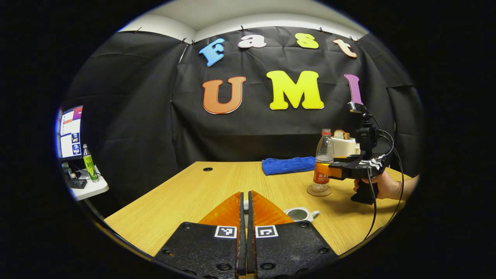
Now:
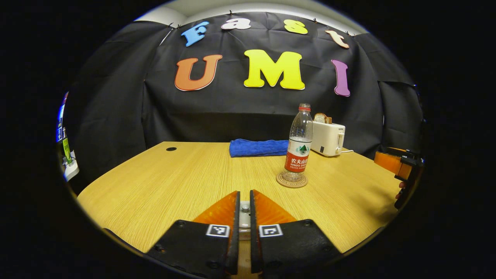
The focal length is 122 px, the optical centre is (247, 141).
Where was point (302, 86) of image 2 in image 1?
[321, 105]
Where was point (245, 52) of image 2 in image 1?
[267, 74]
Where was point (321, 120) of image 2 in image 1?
[340, 136]
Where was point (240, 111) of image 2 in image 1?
[269, 132]
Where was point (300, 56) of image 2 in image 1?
[316, 75]
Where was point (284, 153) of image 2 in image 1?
[310, 168]
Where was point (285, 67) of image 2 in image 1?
[305, 87]
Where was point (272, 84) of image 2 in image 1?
[295, 106]
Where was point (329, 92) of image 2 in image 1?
[345, 108]
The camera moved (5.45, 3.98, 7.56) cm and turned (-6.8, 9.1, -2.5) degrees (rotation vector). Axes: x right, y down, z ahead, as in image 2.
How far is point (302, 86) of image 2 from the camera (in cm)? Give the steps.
Same point in image 1: (321, 105)
Lens distortion: too large to triangulate
Estimated depth ≈ 55.5 cm
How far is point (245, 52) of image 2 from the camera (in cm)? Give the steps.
Same point in image 1: (267, 74)
Lens distortion: too large to triangulate
Estimated depth ≈ 52.6 cm
